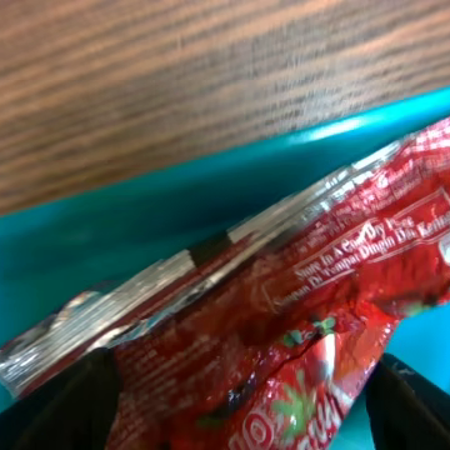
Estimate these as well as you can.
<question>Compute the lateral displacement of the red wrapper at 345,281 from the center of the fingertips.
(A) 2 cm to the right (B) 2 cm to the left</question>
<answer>(A)</answer>
